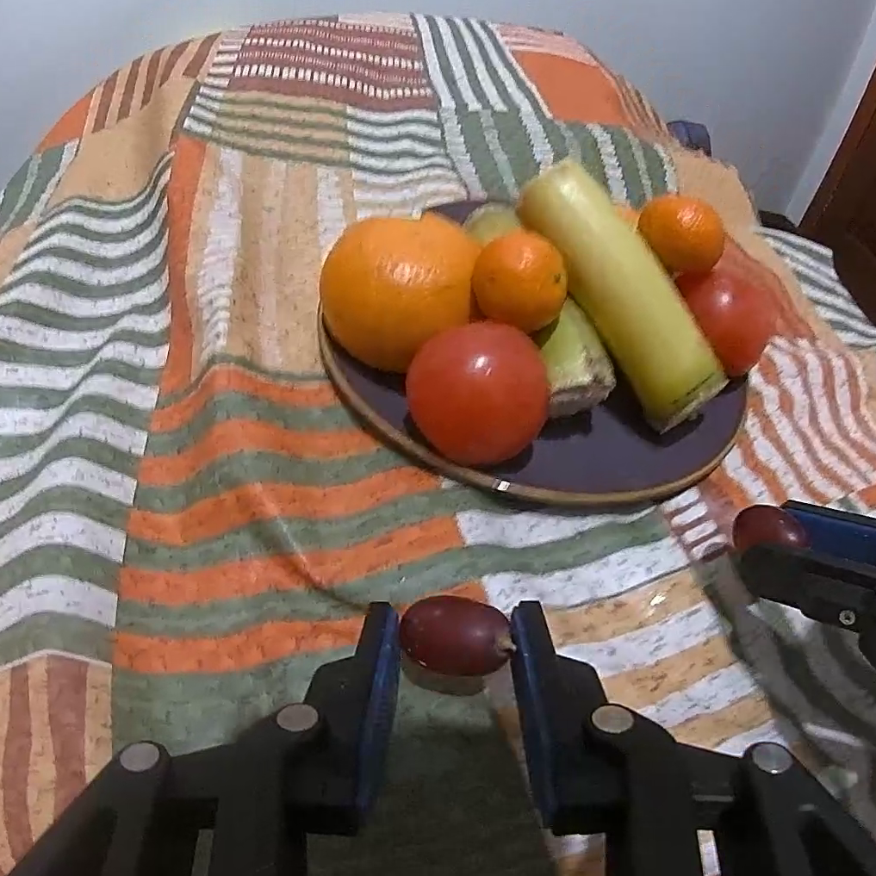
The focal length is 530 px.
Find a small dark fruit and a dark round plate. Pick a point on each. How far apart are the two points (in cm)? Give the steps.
Small dark fruit: pixel (449, 634), depth ≈ 11.4 cm
Dark round plate: pixel (602, 455), depth ≈ 18.9 cm
Offset across the image ≈ 7.0 cm
Depth offset = 18.9 - 11.4 = 7.5 cm
Total distance = sqrt(offset across the image^2 + depth offset^2) = sqrt(7.0^2 + 7.5^2) = 10.3 cm
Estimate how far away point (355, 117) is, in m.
0.328
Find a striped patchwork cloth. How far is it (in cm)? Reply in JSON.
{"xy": [90, 506], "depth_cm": 14.5}
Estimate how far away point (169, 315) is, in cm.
20.9
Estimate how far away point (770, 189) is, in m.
1.596
